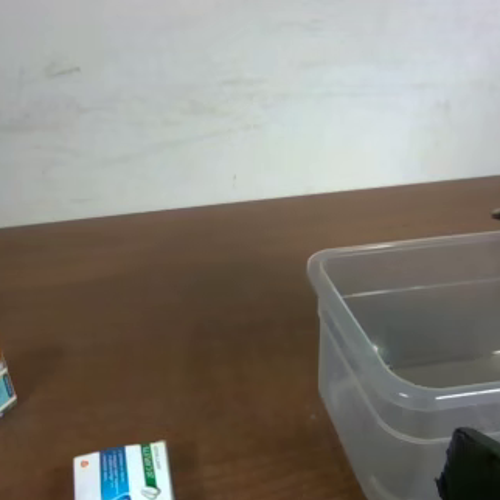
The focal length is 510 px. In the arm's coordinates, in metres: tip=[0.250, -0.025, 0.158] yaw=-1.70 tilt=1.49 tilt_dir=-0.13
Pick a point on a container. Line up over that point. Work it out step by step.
Container: pixel (477, 336)
Spot straight below the gripper: below the image
Gap right in the image ≈ 0.181 m
Gap up in the image ≈ 0.212 m
Image right, in the arm's axes = (cos(yaw), sin(yaw)) = (cos(-1.70), sin(-1.70)) = (-0.129, -0.992)
Image up, in the arm's axes = (-sin(yaw), cos(yaw)) = (0.992, -0.129)
Move = gap right × image right + gap up × image up = 0.181 × (-0.129, -0.992) + 0.212 × (0.992, -0.129) = (0.187, -0.207) m
Goal = tip + move = (0.250, -0.025) + (0.187, -0.207) = (0.437, -0.232) m
Distance to move = √(0.187² + (-0.207)²) = 0.279 m
Already lined up (within 0.02 m)? 0.279 ≥ 0.02, so no
